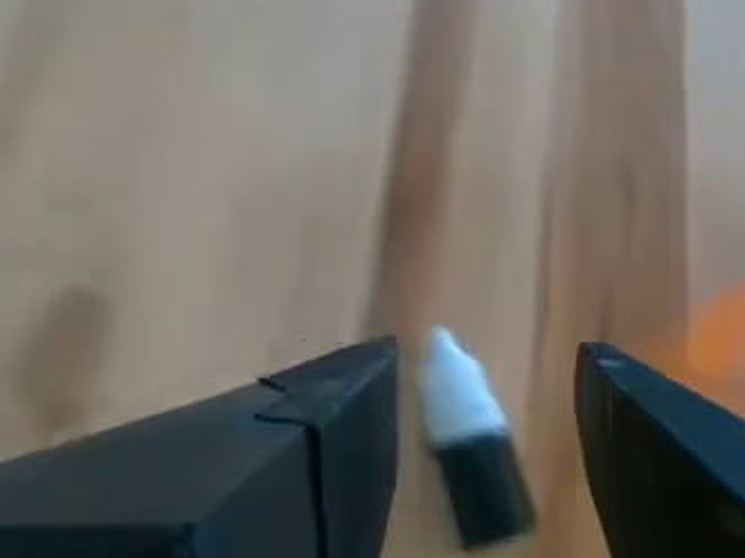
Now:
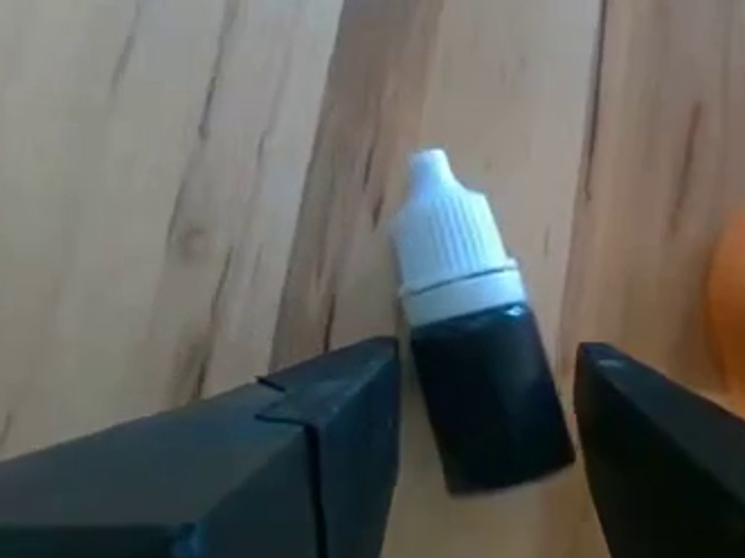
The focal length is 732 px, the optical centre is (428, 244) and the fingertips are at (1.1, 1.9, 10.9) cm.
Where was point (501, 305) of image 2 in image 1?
[489, 428]
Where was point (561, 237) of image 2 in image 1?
[521, 391]
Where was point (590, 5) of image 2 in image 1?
[535, 222]
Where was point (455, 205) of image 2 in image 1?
[457, 363]
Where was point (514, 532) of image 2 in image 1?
out of view
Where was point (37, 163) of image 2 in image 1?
[187, 350]
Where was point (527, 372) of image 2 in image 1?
[509, 478]
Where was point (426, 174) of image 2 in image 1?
[438, 343]
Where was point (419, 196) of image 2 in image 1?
[435, 358]
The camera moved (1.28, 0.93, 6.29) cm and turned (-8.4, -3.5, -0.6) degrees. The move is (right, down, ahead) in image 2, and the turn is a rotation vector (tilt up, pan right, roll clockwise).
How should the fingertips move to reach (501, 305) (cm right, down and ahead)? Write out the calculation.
Same point in image 1: (489, 428)
Lens distortion: small
Corrected for the turn = (489, 428) rotated by (8.4, 3.5, 0.6) degrees = (531, 319)
Shift in x = 531 - 501 = 30 px
Pixels from centre = 531 - 428 = 103 px
Depth = (focal length * move right - pixels from centre * move ahead) / shift = (732 * 1.28 - 103 * 6.29) / 30 = (936.96 - 647.87) / 30 = 289.09 / 30 = 9.6 cm
Right of the camera = (x - centre x) * depth / focal length = (501 - 428) * 9.6 / 732 = 1.0 cm
Down from the camera = (y - centre y) * depth / focal length = (305 - 244) * 9.6 / 732 = 0.8 cm
From the fingertips = (right, down, depth) - fingertips = (1.0, 0.8, 9.6) - (1.1, 1.9, 10.9) = (-0.1, -1.1, -1.3) cm
If I closed now, would that point be between the fingertips? maybe
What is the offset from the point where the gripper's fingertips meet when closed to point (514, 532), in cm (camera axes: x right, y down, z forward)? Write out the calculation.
Same point in image 1: out of view, so can't triangulate
Depth by eye ≈ 10.7 cm
Right of the camera = (x - centre x) * depth / focal length = (514 - 428) * 10.7 / 732 = 1.3 cm
Down from the camera = (y - centre y) * depth / focal length = (532 - 244) * 10.7 / 732 = 4.2 cm
From the fingertips = (right, down, depth) - fingertips = (1.3, 4.2, 10.7) - (1.1, 1.9, 10.9) = (0.2, 2.3, -0.2) cm
If I closed now, would that point be between the fingertips? no
